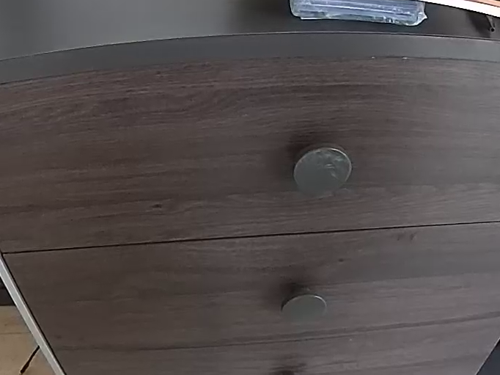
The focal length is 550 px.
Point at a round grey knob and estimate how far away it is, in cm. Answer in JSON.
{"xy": [324, 169], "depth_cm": 40.6}
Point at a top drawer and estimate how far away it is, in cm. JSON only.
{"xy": [193, 150], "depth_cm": 40.6}
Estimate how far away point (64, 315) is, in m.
0.563
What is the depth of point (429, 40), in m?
0.335
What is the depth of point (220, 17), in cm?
34.5
